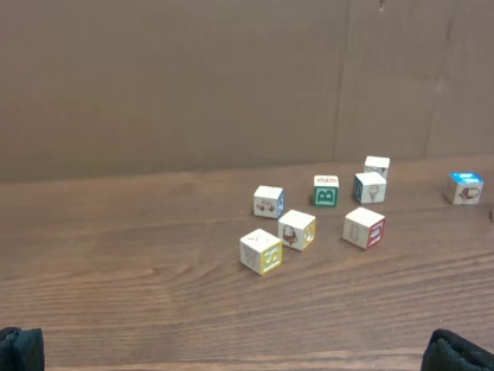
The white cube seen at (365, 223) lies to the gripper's right.
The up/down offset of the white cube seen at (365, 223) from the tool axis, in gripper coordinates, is 0.11 m down.
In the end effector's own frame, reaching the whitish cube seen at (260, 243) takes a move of 0.04 m right, 0.12 m down and 0.26 m forward.
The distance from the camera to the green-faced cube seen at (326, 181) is 0.49 m.
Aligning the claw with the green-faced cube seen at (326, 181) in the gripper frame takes 0.14 m right and 0.11 m down.
